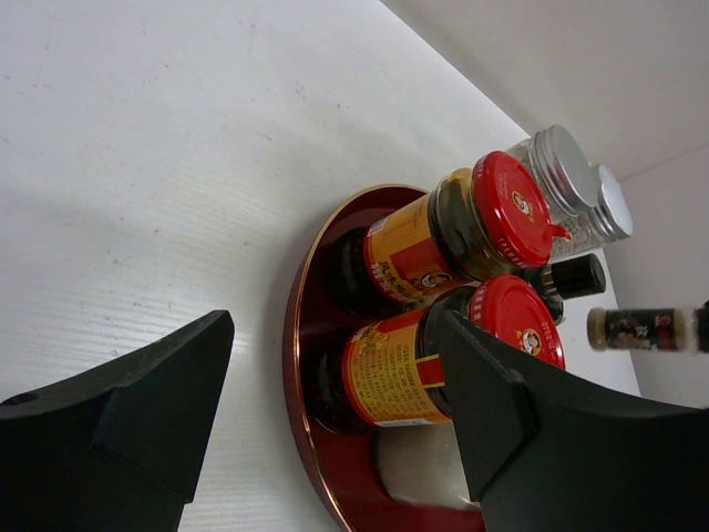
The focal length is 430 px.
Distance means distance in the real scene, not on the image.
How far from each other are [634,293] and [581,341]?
290 mm

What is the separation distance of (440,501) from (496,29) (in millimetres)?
564

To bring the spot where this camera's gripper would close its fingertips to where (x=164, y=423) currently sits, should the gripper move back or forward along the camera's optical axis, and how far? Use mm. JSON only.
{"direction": "back", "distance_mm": 56}

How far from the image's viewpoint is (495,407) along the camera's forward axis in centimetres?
9.6

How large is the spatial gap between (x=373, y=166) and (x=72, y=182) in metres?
0.242

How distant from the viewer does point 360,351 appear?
22.6 centimetres

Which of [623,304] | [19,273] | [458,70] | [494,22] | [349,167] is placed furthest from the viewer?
[623,304]

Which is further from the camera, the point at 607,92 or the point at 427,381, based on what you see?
the point at 607,92

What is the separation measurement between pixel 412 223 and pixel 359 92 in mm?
217

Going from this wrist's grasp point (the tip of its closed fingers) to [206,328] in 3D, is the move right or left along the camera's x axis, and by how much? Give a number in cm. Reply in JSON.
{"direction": "left", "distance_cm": 3.5}

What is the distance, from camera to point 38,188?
0.203 m

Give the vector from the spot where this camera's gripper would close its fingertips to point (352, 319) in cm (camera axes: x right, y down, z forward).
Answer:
(0.9, 1.6, 15.2)

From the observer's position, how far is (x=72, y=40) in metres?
0.237

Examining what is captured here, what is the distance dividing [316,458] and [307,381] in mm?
42

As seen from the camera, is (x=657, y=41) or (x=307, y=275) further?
(x=657, y=41)

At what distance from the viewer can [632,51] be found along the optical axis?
582mm

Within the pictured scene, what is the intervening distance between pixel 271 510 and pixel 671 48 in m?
0.731

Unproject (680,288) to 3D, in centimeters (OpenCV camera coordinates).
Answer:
(57.0, 2.8, 72.8)

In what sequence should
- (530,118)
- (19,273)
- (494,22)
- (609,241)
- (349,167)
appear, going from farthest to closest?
(530,118) → (494,22) → (349,167) → (609,241) → (19,273)

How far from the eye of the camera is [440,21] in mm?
550

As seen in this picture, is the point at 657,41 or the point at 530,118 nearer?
the point at 657,41

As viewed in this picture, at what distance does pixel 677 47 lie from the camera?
57.5cm

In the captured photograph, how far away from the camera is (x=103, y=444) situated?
0.229 feet

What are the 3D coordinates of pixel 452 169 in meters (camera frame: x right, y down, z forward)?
(0.120, -0.116, 0.486)

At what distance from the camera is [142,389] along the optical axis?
0.083 metres

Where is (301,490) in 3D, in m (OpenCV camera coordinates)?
(-0.025, 0.125, 0.246)

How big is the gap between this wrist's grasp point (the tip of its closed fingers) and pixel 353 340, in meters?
0.091
